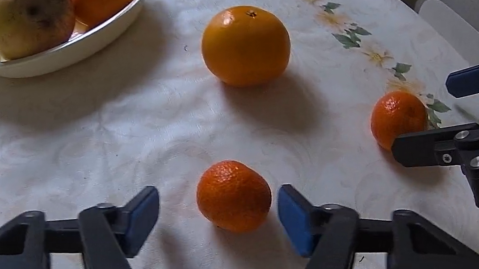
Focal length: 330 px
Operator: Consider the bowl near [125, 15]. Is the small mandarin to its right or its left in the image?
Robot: right
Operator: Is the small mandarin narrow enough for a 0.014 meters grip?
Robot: nope
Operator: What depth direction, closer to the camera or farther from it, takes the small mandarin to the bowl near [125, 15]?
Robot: farther
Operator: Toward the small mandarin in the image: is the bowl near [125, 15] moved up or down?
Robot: down
